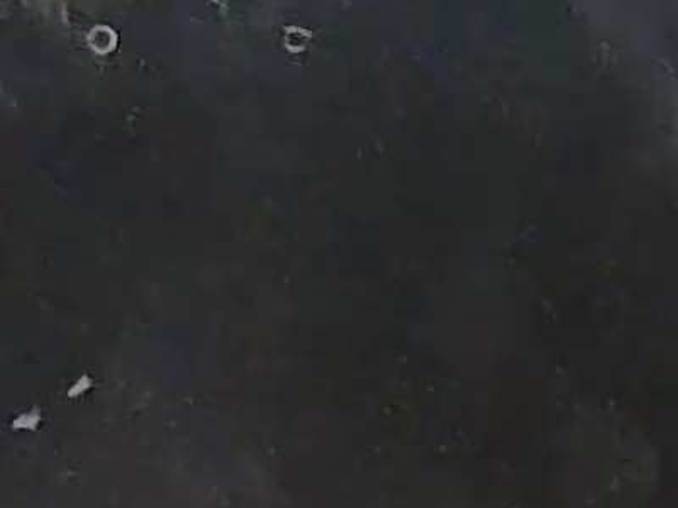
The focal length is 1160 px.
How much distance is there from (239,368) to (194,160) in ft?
0.247

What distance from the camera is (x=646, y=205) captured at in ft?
1.227

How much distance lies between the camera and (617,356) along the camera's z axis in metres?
0.391

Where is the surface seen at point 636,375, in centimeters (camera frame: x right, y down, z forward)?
(10.0, 4.0, 39.1)

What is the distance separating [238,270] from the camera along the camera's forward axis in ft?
1.319

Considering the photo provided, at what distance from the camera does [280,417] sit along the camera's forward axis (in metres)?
0.412

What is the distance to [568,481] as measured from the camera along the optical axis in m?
0.401

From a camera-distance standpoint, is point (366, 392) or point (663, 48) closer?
point (663, 48)

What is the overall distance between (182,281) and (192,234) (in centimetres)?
1.7

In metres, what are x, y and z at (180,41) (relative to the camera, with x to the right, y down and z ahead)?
(-0.053, -0.071, 0.384)

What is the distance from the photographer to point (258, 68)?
38.1 centimetres

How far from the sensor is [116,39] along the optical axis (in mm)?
386

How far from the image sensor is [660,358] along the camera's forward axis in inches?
15.25

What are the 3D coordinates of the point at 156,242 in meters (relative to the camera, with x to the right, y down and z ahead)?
(-0.063, -0.004, 0.404)

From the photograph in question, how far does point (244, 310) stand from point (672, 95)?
16.1 centimetres

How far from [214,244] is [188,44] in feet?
0.227

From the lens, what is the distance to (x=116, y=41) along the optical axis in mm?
386

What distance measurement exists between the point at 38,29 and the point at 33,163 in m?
0.049
